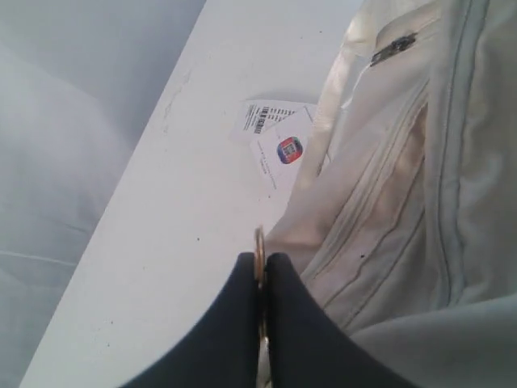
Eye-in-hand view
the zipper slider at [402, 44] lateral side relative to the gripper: right
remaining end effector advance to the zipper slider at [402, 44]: 17.6 centimeters
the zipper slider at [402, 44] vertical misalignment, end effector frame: 6.1 centimeters up
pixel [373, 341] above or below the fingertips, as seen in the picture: below
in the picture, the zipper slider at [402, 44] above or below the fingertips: above
